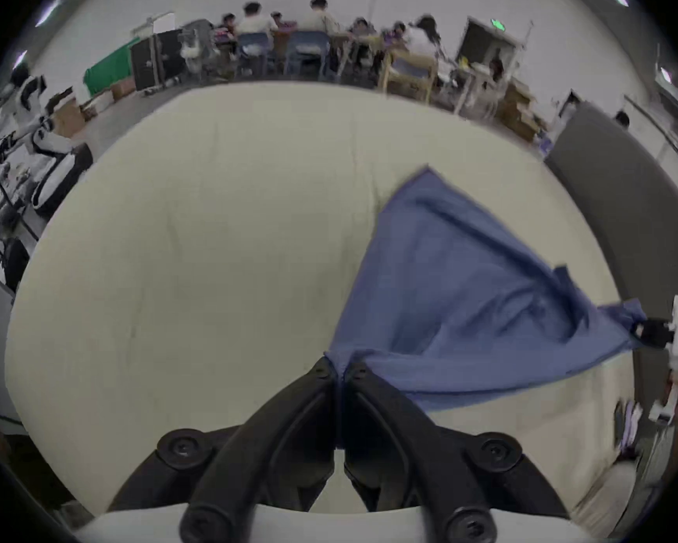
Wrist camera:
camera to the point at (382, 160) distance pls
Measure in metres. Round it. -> Approximately 0.42m
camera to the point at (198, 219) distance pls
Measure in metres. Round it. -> Approximately 0.29m
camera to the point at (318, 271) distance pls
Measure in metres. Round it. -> Approximately 0.27m
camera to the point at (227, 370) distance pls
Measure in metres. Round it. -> Approximately 0.20m
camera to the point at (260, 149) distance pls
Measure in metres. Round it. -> Approximately 0.40m
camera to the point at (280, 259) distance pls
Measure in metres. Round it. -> Approximately 0.28m
